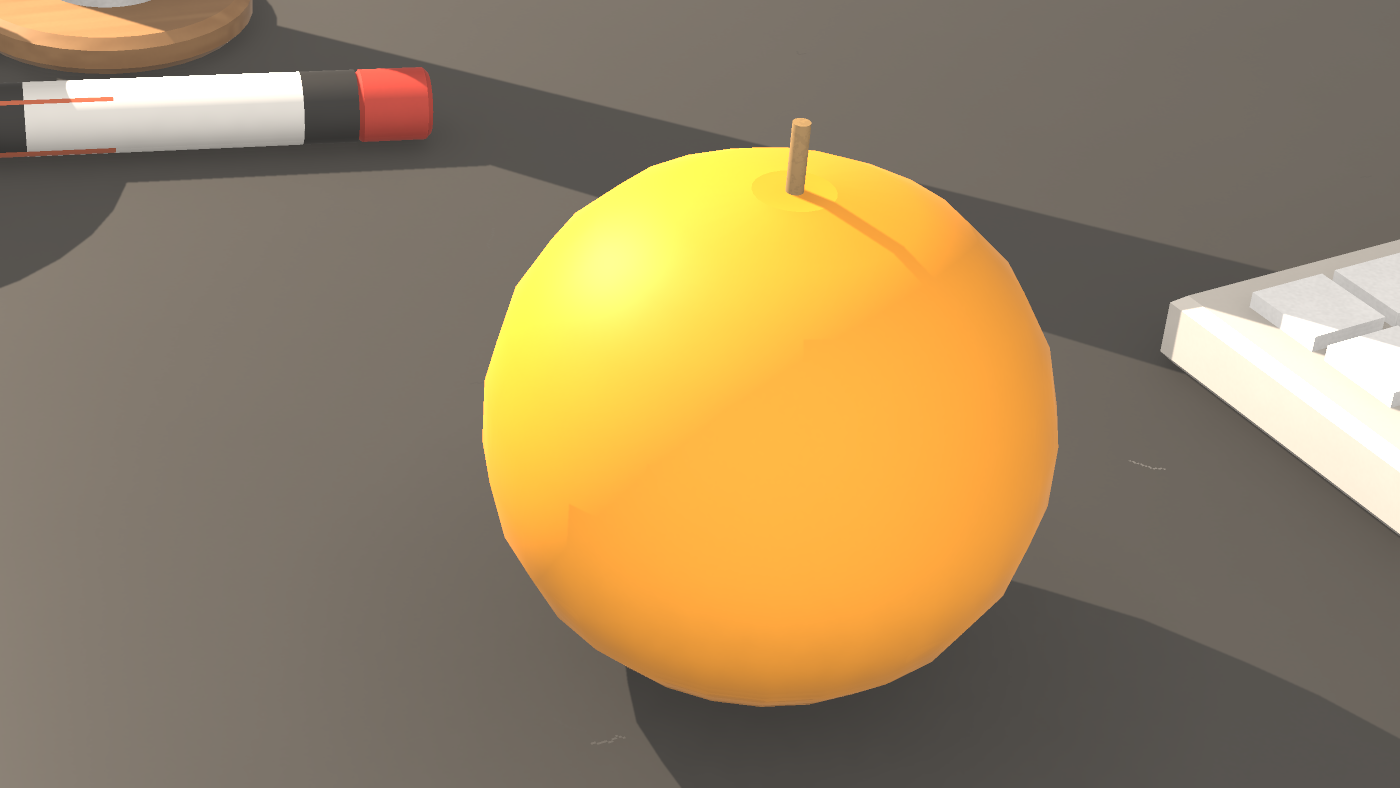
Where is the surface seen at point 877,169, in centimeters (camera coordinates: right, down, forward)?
(2.4, -3.1, 36.2)

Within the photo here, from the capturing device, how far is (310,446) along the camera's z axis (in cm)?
42.1

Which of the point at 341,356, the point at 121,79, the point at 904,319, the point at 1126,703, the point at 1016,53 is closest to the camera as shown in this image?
the point at 904,319

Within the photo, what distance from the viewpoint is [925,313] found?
0.34 metres

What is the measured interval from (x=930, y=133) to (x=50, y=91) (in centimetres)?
17.3

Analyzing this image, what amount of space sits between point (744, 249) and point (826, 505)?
0.04 m

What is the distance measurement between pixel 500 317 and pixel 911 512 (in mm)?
142

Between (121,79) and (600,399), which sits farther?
(121,79)

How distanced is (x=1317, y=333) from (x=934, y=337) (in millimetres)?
128

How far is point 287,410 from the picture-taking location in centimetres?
42.9

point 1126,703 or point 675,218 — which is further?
point 1126,703

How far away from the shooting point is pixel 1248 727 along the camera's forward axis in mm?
378

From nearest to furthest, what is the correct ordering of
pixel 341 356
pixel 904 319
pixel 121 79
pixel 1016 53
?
pixel 904 319 < pixel 341 356 < pixel 121 79 < pixel 1016 53

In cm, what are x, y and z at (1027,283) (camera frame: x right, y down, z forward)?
(6.0, -2.0, 48.3)

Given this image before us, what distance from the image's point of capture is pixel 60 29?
1.718 feet

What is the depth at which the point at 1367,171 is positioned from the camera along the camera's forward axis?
0.53 m

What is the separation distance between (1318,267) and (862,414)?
0.544ft

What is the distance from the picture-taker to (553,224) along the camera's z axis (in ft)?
1.60

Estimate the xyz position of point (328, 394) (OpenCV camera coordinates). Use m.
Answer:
(-0.061, 0.000, 0.434)

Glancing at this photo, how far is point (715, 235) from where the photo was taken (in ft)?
1.12

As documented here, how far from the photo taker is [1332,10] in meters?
0.60

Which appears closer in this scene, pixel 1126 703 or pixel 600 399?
pixel 600 399

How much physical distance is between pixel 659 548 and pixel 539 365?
3.0 cm
